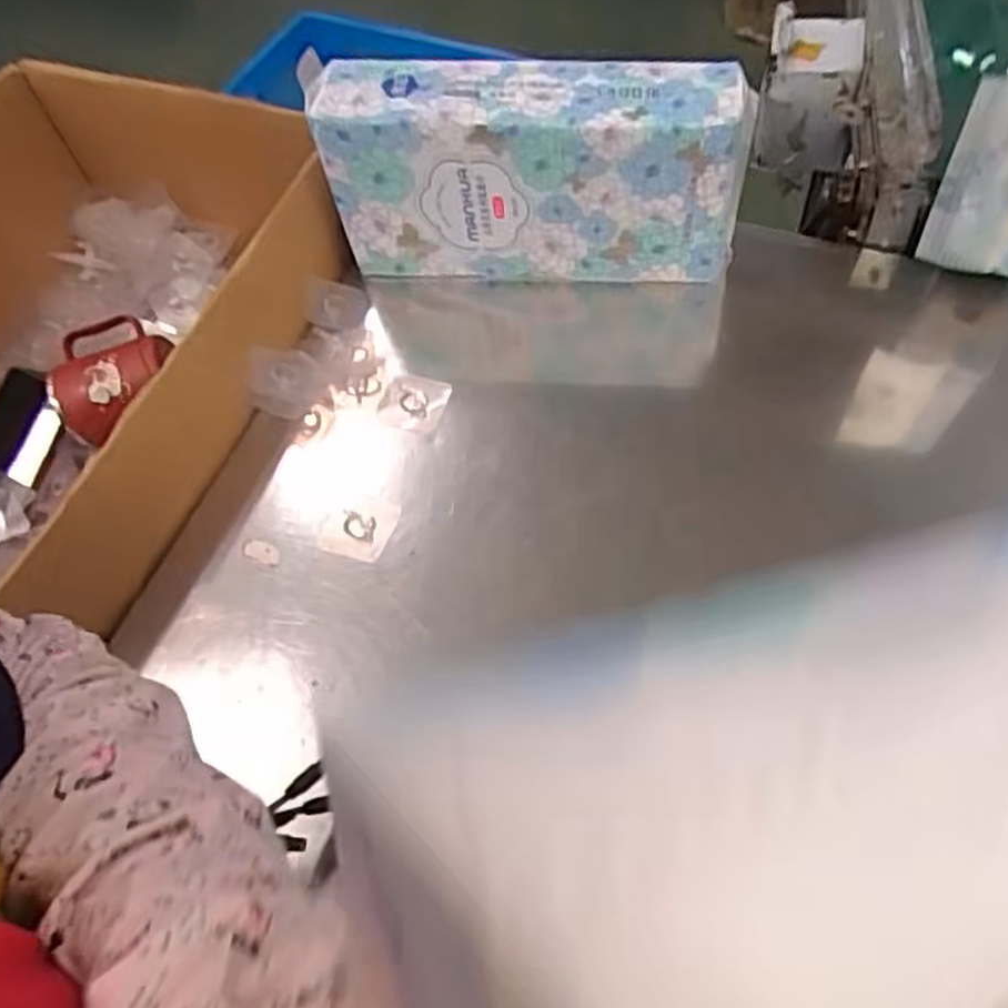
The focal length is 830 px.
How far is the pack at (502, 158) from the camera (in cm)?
73.5
